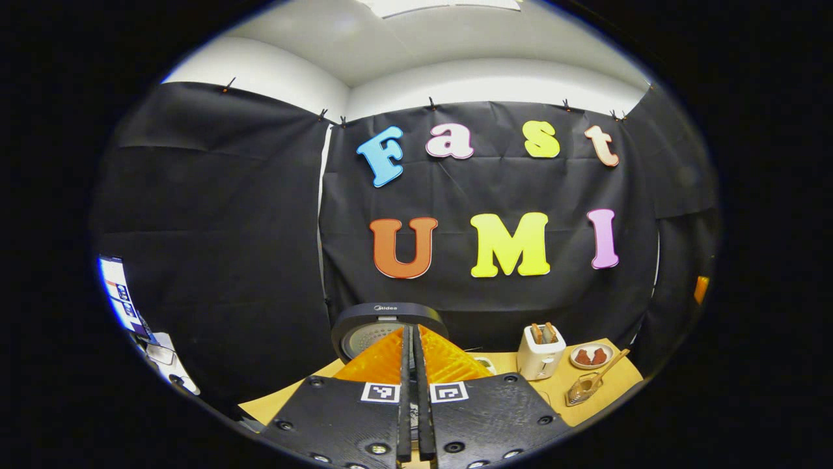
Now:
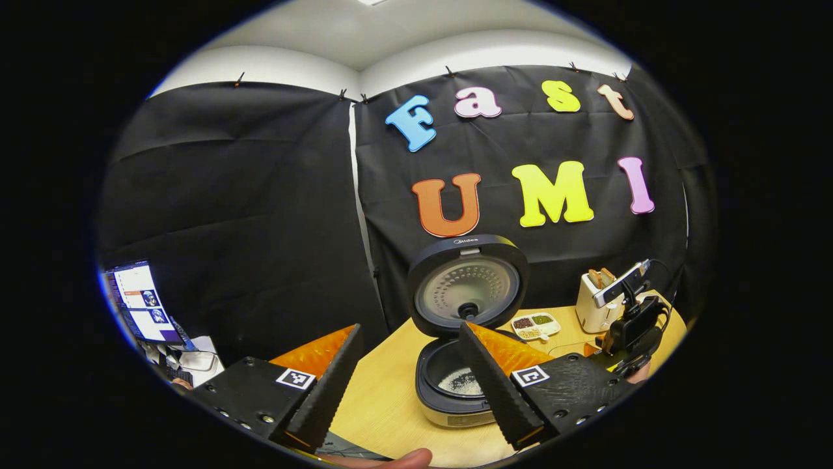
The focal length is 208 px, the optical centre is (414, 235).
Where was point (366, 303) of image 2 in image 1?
[316, 329]
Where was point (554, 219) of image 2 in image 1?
[507, 271]
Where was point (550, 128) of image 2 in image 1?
[520, 175]
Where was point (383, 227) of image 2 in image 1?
[338, 260]
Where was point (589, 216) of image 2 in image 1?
[545, 270]
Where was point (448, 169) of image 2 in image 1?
[408, 209]
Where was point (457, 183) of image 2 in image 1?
[414, 226]
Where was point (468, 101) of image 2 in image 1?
[441, 138]
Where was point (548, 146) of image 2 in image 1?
[515, 194]
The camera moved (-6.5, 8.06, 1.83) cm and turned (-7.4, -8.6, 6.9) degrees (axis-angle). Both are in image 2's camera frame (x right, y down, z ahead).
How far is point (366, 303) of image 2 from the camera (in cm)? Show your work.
Match in image 1: (316, 329)
Lens distortion: too large to triangulate
Estimated depth ≈ 99.8 cm
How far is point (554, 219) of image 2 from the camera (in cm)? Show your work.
Match in image 1: (507, 271)
Lens distortion: too large to triangulate
Estimated depth ≈ 67.8 cm
